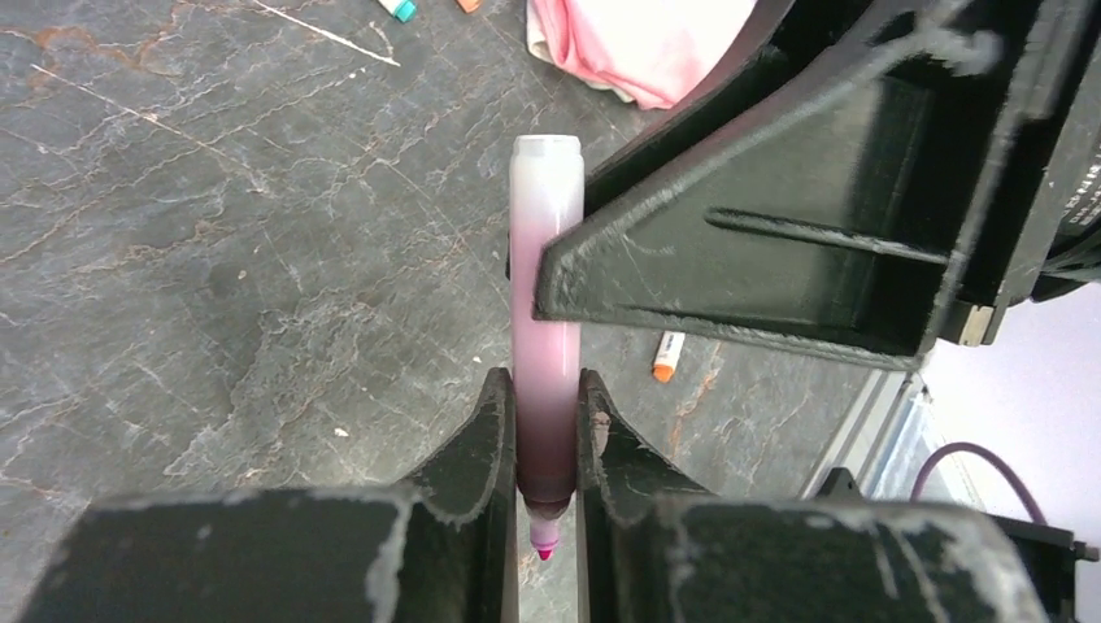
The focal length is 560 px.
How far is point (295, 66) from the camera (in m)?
0.26
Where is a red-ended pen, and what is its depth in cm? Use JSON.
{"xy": [548, 165], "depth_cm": 10.6}
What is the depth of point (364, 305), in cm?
24.9
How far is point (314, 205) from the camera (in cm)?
24.7
